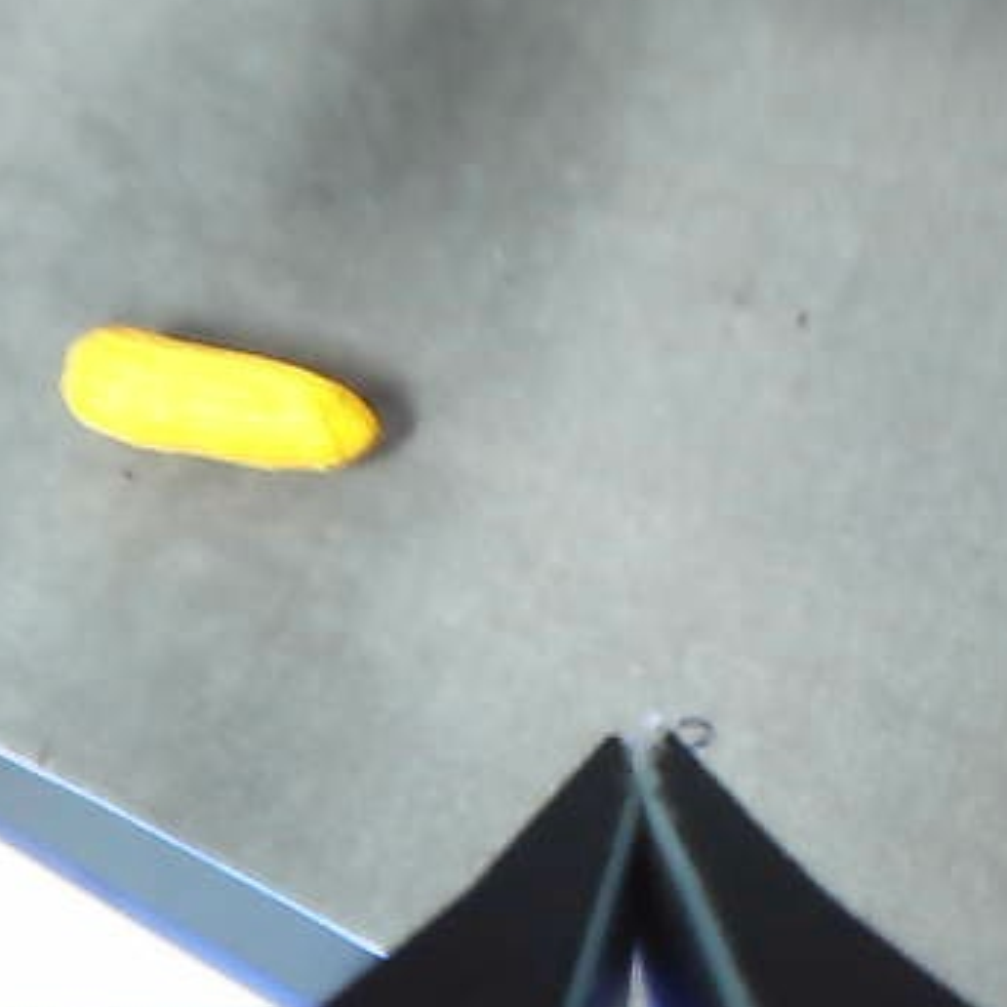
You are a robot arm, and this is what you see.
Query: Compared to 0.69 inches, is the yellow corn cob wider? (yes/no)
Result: yes
